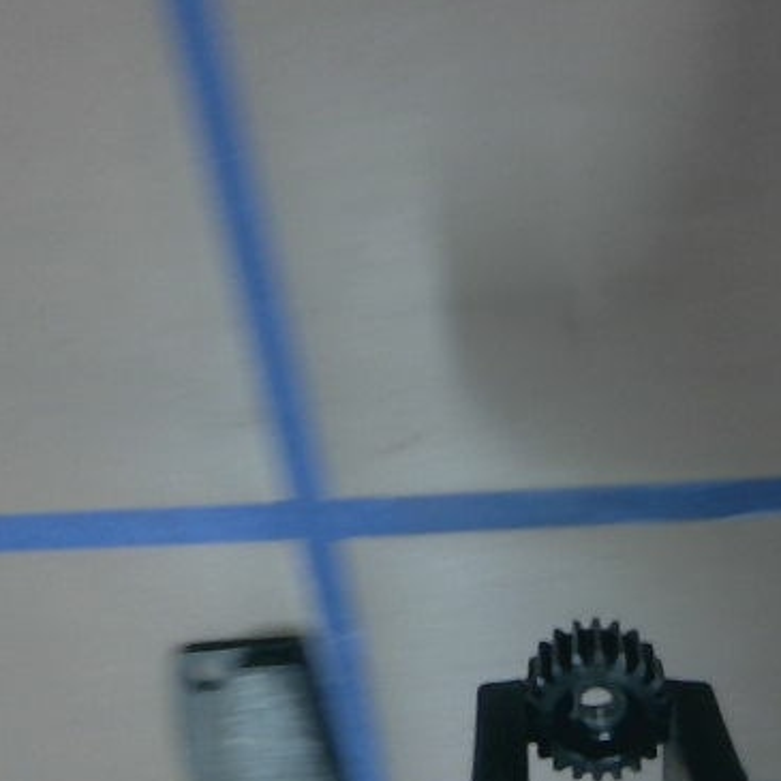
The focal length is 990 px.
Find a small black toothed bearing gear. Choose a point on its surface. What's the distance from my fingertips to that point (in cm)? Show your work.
Where the fingertips would meet: at (594, 744), depth ≈ 16.0 cm
Small black toothed bearing gear: at (593, 685), depth ≈ 14.7 cm
Forward = object depth - fingertip depth = 14.7 - 16.0 = -1.3 cm
Right of the fingertips ≈ -0.1 cm
Down from the fingertips ≈ -1.3 cm
Total distance = √(forward² + right² + down²) = √((-1.3)² + (-0.1)² + (-1.3)²) = 1.8 cm
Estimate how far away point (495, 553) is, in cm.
23.4
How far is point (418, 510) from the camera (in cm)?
23.1
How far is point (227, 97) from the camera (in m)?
0.205
